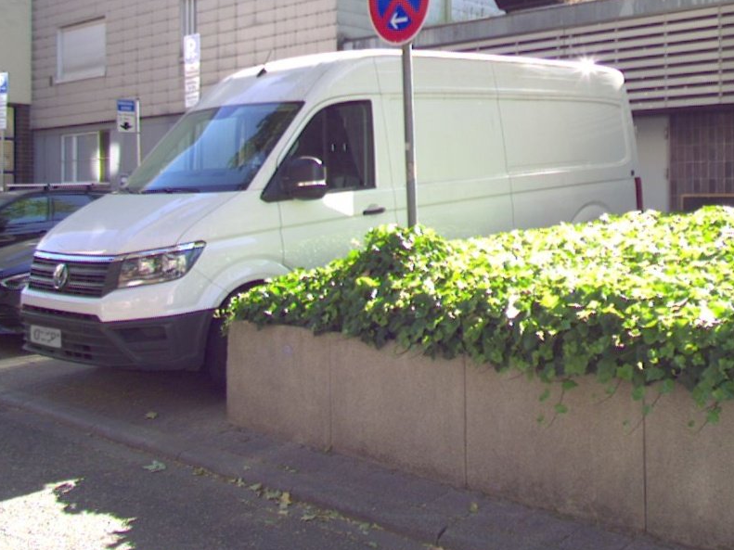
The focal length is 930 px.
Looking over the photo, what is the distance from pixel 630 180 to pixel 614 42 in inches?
171

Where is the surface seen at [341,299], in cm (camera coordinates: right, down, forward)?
(-13, 13, 536)

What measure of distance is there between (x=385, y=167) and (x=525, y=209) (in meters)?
1.89

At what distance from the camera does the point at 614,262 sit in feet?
16.7

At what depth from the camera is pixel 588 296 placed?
167 inches

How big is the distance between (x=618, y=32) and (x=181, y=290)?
9102 millimetres

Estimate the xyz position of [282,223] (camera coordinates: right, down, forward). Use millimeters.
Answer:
(-603, -374, 6776)

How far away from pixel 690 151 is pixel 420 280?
9396 millimetres

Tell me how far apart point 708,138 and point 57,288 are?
9.79m

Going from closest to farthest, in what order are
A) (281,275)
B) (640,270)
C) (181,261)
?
1. (640,270)
2. (181,261)
3. (281,275)

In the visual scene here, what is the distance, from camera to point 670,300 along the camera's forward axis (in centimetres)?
413

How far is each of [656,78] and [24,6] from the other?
18415mm

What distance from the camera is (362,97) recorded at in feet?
24.1

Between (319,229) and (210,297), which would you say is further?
(319,229)

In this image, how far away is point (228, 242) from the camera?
649cm

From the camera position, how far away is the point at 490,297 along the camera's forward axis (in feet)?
15.3

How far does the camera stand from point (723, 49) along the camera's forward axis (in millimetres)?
13343

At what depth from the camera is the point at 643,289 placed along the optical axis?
13.5ft

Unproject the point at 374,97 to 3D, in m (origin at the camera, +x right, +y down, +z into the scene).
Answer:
(0.07, -1.40, 7.48)

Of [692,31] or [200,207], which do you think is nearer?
[200,207]

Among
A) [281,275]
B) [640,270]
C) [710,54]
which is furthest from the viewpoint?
[710,54]

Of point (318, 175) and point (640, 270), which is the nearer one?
point (640, 270)

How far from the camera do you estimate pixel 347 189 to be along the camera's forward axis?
7145 millimetres
